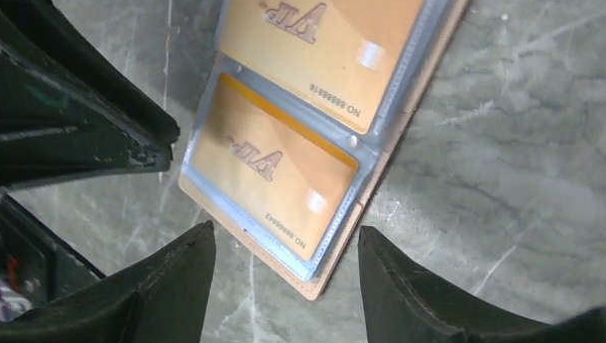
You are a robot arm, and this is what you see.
Measured from the camera, the farther of the surface at column 570, row 118 and the surface at column 329, row 242 is the surface at column 329, row 242.
The range from the camera to the surface at column 559, row 213 is six inches.
The surface at column 570, row 231 appears at a camera distance of six inches.
Going straight from the surface at column 570, row 118 to the surface at column 329, row 242 covers four inches.
The real-world distance between the surface at column 152, row 35 and the surface at column 559, row 213 is approximately nine inches.
The segment joining the surface at column 105, row 10 and the surface at column 216, row 135 has a length of five inches.
